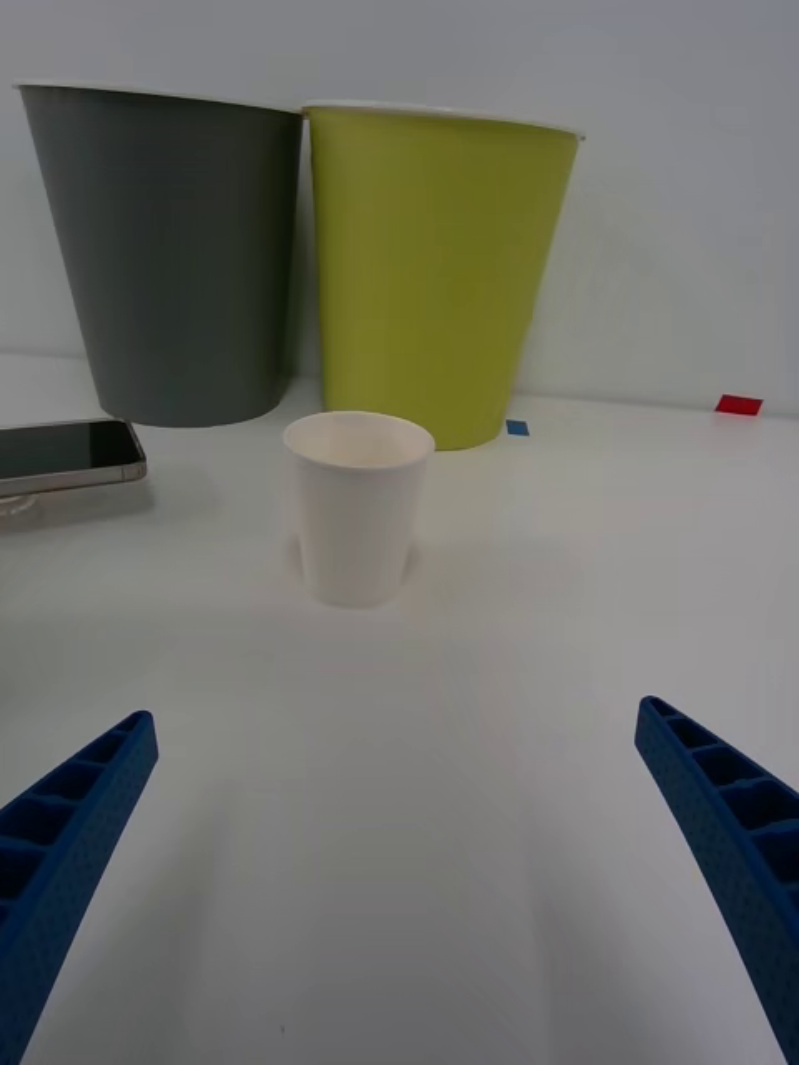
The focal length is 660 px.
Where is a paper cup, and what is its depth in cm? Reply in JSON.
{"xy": [355, 505], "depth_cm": 29.1}
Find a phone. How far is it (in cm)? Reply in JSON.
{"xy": [67, 453], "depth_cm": 37.7}
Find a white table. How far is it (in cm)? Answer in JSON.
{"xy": [500, 749], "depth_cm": 25.8}
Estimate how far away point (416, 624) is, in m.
0.324
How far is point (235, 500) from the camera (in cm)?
42.5
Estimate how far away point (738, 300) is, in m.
0.618
